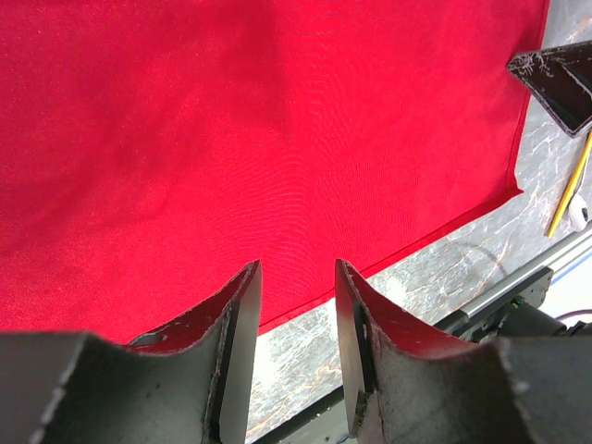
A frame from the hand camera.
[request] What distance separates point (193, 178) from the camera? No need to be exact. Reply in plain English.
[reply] The camera sees point (193, 178) at a depth of 19 cm.
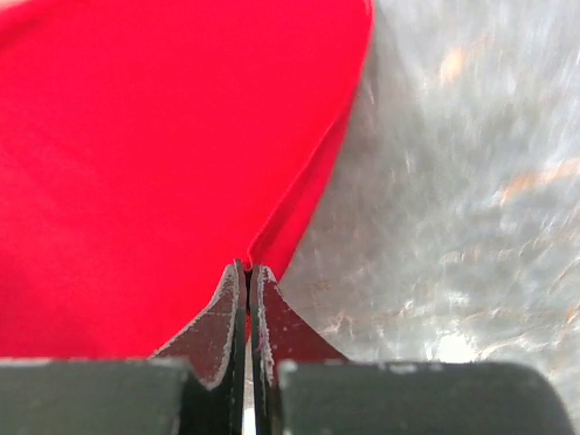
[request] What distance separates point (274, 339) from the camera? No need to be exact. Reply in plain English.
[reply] The camera sees point (274, 339) at a depth of 9 cm.
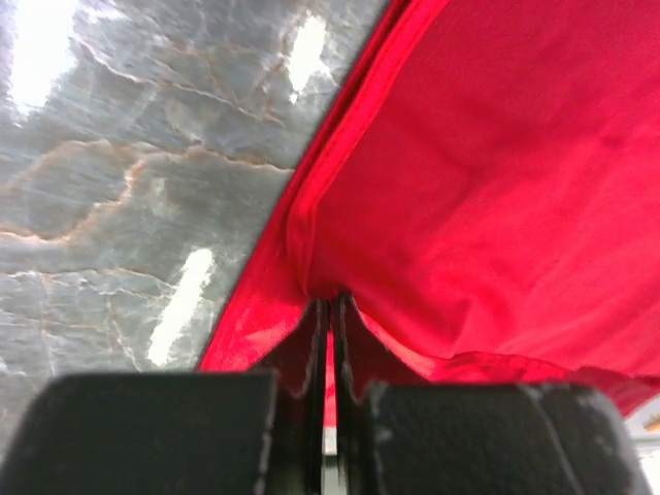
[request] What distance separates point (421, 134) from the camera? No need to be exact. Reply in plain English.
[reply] The camera sees point (421, 134) at a depth of 12 cm.
